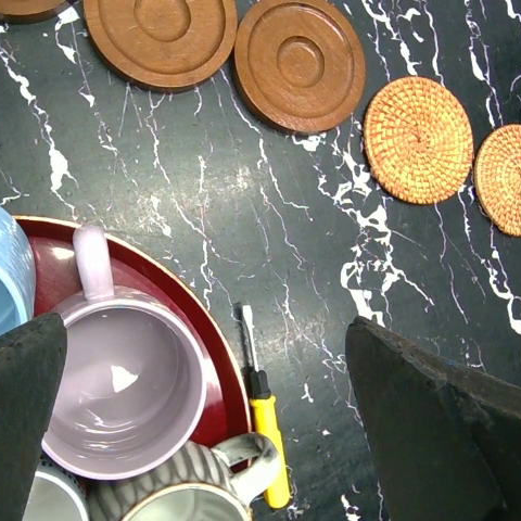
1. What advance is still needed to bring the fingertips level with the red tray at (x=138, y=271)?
0.116 m.
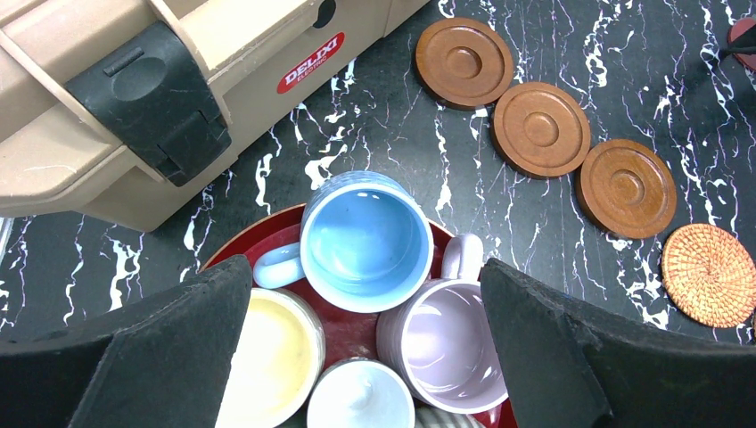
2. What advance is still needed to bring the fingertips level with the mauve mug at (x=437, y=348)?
0.044 m.
